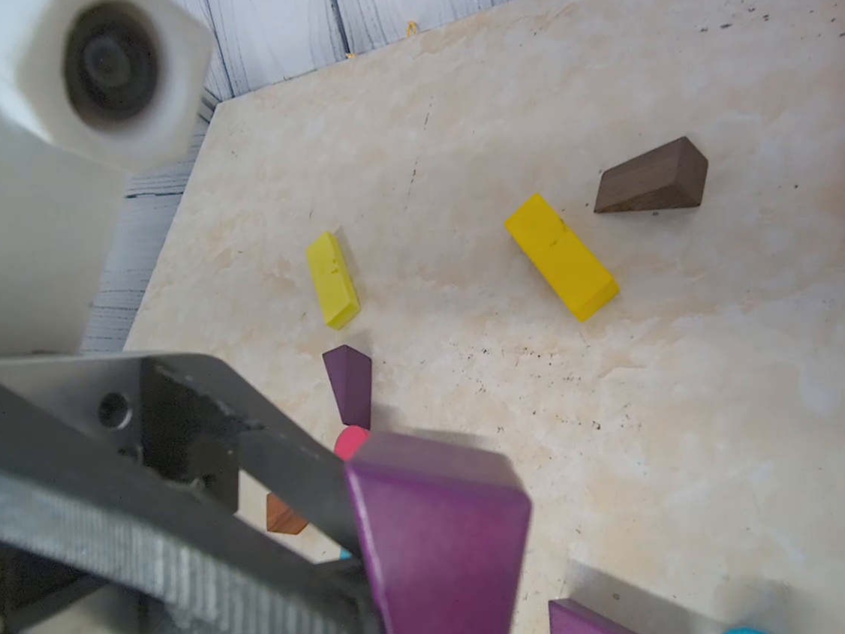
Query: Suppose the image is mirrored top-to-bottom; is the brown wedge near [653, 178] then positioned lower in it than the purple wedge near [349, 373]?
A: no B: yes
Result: B
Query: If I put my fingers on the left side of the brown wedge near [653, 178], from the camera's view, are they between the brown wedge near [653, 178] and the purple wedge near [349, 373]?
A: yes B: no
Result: A
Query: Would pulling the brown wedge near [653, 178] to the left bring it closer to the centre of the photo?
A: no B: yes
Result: B
